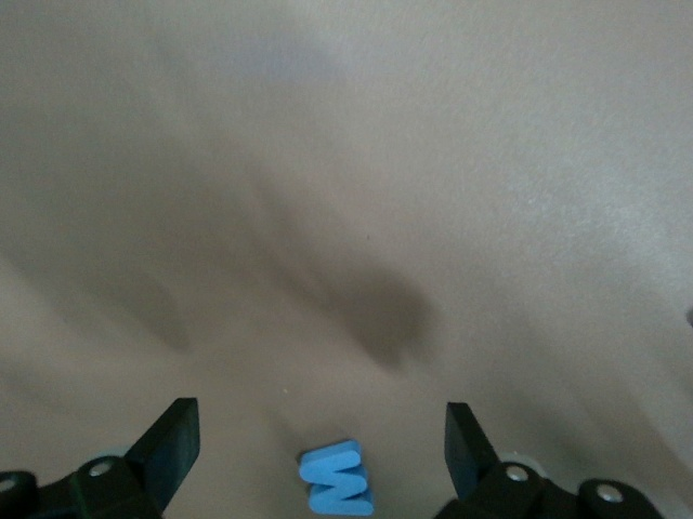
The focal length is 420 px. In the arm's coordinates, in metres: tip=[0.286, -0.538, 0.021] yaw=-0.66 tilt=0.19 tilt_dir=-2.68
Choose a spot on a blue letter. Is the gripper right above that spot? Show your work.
Blue letter: at (338, 488)
Going straight down, the gripper lands at: (333, 380)
Offset right in the image ≈ 0.001 m
Offset up in the image ≈ -0.057 m
Image right, in the arm's axes = (cos(yaw), sin(yaw)) = (cos(-0.66), sin(-0.66)) = (0.790, -0.613)
Image up, in the arm's axes = (-sin(yaw), cos(yaw)) = (0.613, 0.790)
Move = offset right × image right + offset up × image up = 0.001 × (0.790, -0.613) + (-0.057) × (0.613, 0.790) = (-0.034, -0.046) m
Target = tip + move = (0.286, -0.538) + (-0.034, -0.046) = (0.252, -0.584) m
Length of the move = √((-0.034)² + (-0.046)²) = 0.057 m
Lined up (within 0.02 m)? 0.057 ≥ 0.02, so no
